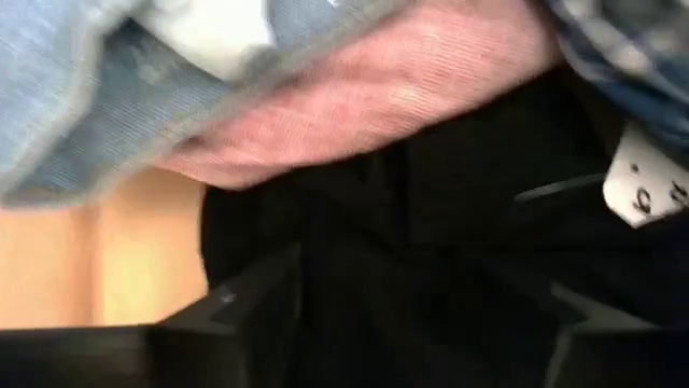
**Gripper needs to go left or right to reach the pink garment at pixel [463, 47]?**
Right

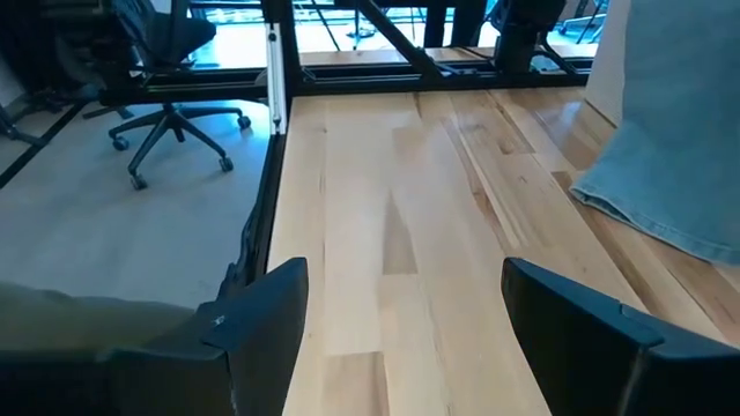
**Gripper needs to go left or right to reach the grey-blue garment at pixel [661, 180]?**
Right

